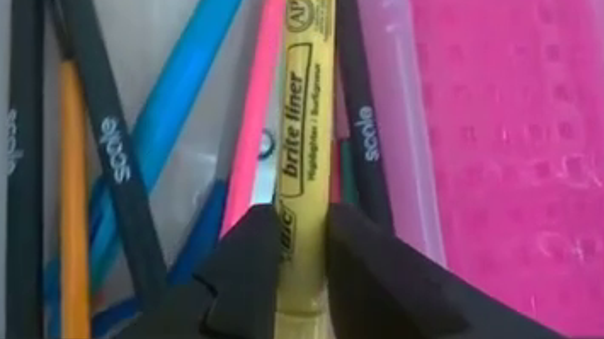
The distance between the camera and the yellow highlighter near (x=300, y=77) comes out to 9.9 centimetres.
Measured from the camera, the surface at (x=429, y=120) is 22.2 centimetres away.
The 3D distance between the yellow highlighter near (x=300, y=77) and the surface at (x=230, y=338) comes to 5.3 centimetres.
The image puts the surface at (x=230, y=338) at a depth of 5.9 centimetres.
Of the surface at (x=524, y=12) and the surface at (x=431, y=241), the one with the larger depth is the surface at (x=524, y=12).
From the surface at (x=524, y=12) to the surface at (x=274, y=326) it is 20.4 centimetres.
